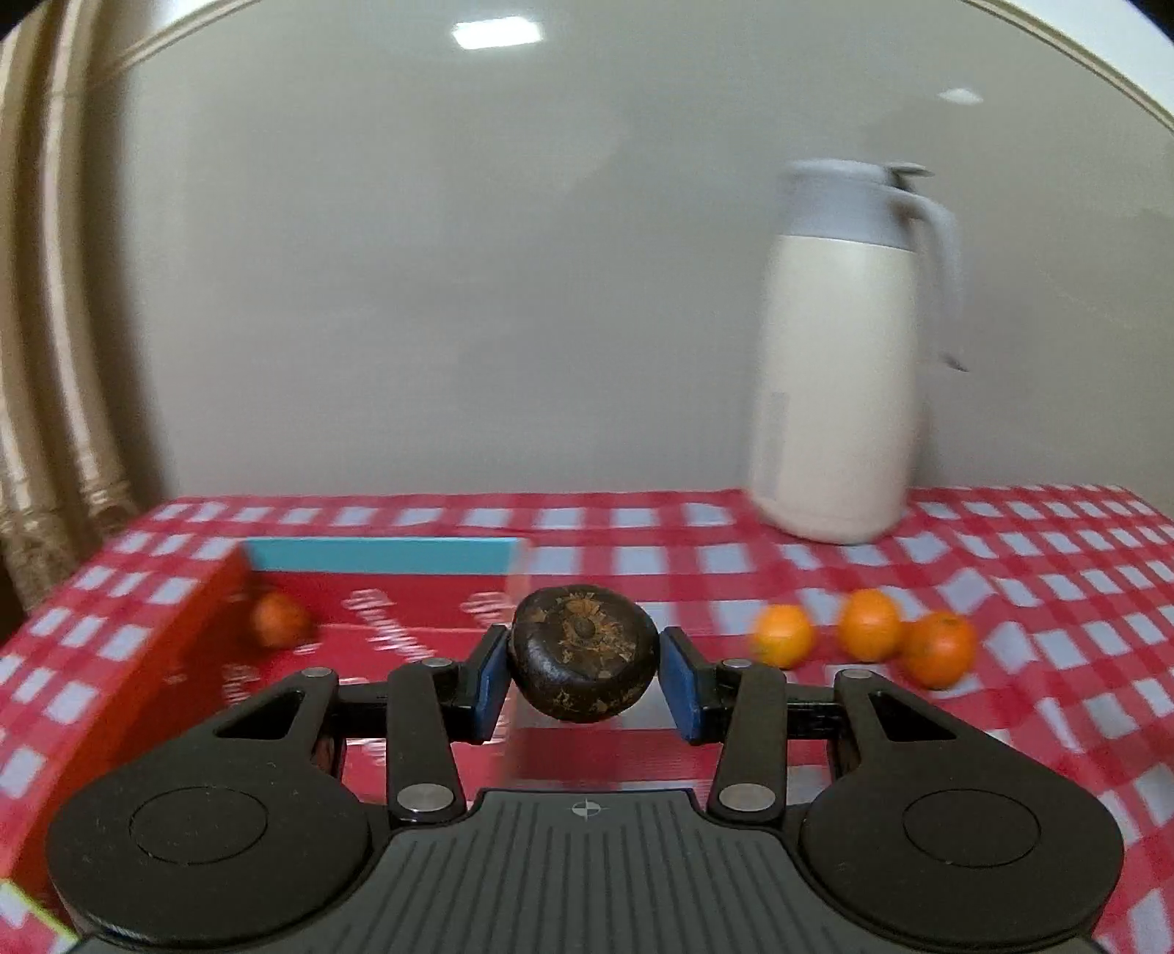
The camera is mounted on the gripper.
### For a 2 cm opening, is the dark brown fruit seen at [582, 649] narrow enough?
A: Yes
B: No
B

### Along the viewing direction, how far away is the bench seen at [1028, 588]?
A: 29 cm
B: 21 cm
A

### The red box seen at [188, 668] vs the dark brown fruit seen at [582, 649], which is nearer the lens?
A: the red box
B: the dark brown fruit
B

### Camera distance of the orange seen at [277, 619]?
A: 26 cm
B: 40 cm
A

